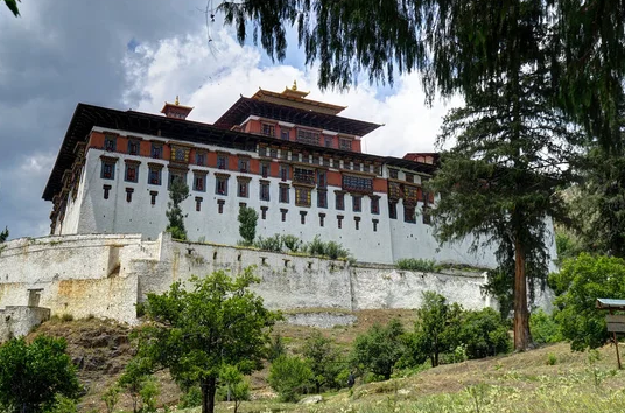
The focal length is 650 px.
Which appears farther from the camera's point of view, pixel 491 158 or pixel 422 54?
pixel 491 158

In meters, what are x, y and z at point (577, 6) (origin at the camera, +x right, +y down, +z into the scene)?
(3.55, -2.67, 8.68)

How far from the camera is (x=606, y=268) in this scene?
925 inches

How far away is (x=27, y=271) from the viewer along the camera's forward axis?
48276mm

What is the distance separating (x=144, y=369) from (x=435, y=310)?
54.3ft

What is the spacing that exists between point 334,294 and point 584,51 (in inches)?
1730

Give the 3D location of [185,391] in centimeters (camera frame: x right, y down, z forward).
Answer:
(-552, 807, 2846)

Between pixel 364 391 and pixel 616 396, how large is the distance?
8.82 meters

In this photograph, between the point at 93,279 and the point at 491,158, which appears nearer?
the point at 491,158

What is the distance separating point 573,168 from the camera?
27113mm

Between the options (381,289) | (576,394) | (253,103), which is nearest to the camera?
(576,394)

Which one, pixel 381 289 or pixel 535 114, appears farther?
pixel 381 289

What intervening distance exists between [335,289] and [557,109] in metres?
42.8

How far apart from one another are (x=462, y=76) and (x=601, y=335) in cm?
1468

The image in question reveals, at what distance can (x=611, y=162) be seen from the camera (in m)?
29.8

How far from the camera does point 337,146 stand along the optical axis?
2664 inches

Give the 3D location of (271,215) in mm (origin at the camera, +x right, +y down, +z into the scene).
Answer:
(-3804, 801, 59829)

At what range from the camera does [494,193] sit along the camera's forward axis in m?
28.1

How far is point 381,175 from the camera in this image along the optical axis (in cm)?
6647

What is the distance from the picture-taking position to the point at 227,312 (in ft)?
70.4

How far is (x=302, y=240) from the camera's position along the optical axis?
6001 centimetres

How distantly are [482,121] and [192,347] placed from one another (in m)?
15.6

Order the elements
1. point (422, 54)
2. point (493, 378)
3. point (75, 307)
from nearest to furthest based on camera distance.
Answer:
point (422, 54)
point (493, 378)
point (75, 307)
